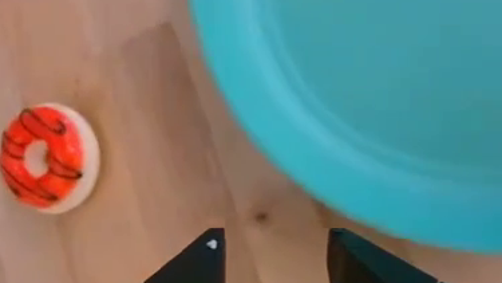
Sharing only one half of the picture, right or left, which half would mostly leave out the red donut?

Right.

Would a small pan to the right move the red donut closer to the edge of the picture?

Yes.

